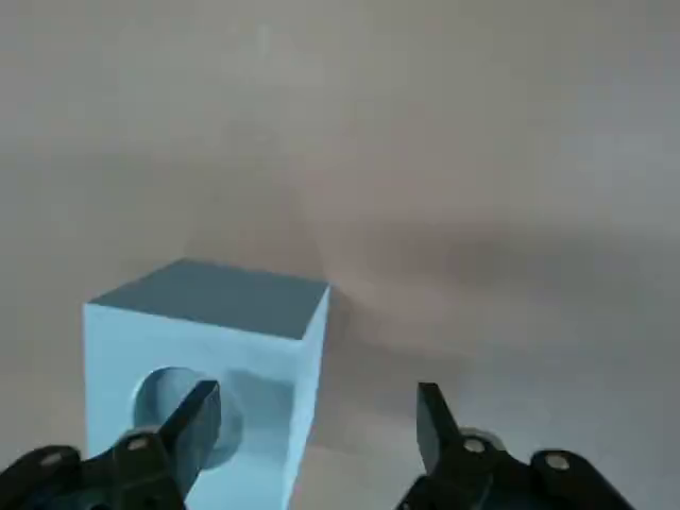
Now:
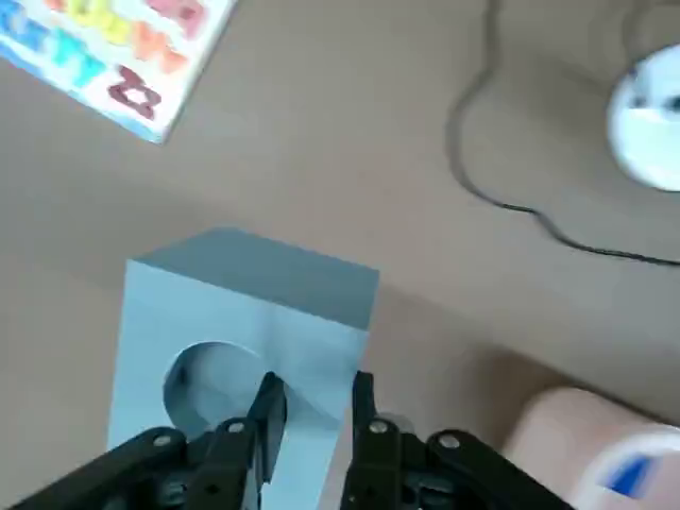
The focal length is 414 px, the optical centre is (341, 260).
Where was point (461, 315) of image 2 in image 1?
out of view
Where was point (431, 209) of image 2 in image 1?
out of view
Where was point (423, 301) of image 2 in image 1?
out of view
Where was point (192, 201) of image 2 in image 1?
[409, 53]
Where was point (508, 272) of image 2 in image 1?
out of view
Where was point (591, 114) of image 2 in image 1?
out of view
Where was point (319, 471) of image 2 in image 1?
moved
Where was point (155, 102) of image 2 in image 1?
out of view
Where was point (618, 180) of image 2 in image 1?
out of view
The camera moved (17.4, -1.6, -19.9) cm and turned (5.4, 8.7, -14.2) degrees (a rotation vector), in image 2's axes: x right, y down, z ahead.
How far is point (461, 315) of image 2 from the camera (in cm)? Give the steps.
Same point in image 1: out of view, so can't triangulate
Depth: about 42.9 cm
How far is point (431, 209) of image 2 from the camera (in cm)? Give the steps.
Same point in image 1: out of view, so can't triangulate
Depth: about 41.7 cm
